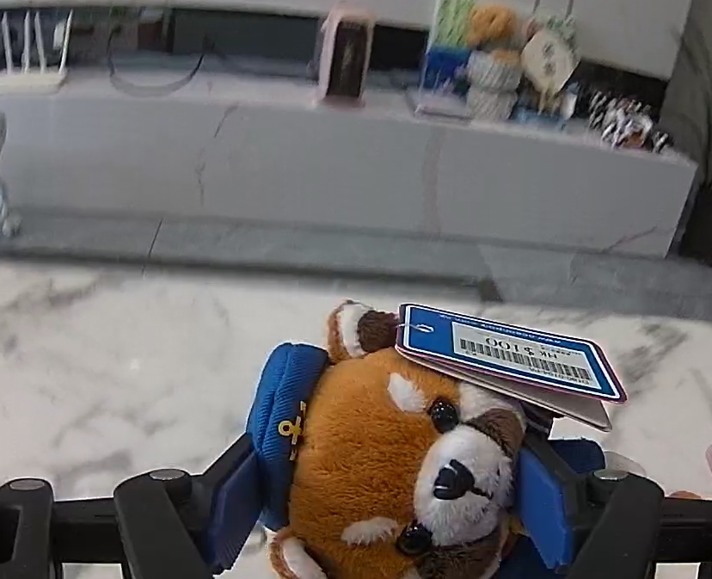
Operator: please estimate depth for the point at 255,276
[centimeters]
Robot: Roughly 134.6 cm from the viewpoint.
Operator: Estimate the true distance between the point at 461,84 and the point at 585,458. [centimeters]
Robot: That's roughly 160.2 cm.
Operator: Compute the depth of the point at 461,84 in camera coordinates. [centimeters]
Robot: Approximately 162.1 cm.
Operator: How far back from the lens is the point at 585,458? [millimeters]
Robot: The depth is 143 mm.
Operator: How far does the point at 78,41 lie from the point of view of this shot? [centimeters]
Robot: I'd say 146.6 cm.
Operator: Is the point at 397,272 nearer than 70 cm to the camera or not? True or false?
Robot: False
